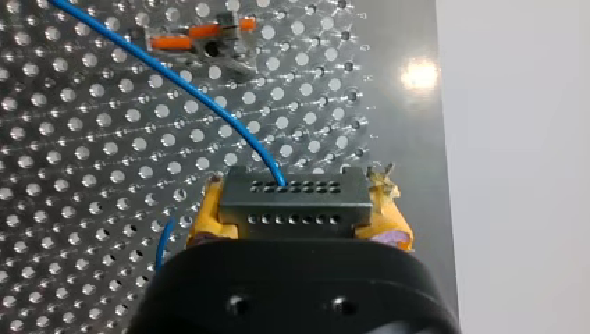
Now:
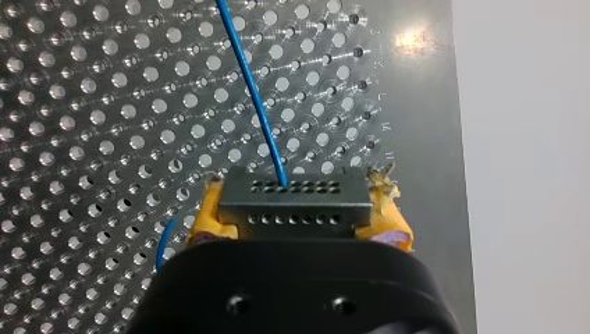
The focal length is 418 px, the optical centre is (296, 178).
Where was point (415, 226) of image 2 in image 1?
hidden
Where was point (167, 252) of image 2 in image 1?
hidden
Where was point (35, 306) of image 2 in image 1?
out of view
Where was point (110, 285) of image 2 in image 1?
out of view
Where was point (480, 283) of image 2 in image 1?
out of view
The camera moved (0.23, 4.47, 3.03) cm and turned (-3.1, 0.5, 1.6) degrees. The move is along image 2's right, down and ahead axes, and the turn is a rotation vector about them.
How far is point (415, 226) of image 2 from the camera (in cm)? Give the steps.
Same point in image 1: hidden, so can't triangulate
Depth by eye ≈ 33.1 cm
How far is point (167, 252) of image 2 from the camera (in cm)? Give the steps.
Same point in image 1: hidden, so can't triangulate
Depth by eye ≈ 29.8 cm
